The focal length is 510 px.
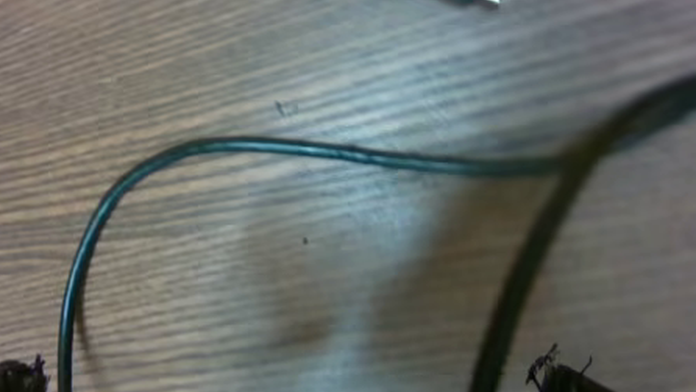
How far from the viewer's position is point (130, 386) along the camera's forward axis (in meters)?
0.180

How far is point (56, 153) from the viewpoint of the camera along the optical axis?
183 mm

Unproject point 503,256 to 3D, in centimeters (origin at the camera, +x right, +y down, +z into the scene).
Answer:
(4.6, 1.8, 15.7)

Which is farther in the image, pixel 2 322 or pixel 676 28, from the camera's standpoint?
pixel 2 322

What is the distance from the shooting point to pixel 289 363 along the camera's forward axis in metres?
0.170

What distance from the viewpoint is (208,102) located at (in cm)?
17.2

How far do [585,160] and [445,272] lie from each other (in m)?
0.051

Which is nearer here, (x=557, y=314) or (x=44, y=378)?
(x=557, y=314)

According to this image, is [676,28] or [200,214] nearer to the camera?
[676,28]

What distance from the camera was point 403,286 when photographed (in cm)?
16.2

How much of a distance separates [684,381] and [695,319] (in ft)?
0.059

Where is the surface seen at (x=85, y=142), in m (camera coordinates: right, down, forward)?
(-0.099, -0.020, 0.181)

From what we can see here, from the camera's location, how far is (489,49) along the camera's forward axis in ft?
0.512

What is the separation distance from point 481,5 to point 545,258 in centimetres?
7.7

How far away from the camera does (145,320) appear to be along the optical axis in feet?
0.585

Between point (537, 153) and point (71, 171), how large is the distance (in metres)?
0.162

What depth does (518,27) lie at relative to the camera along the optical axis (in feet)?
0.507

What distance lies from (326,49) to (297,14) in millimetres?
15

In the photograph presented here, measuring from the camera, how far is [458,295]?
0.524 ft

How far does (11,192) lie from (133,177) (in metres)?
0.056

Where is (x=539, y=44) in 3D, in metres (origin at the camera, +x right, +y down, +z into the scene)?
(0.055, -0.044, 0.154)
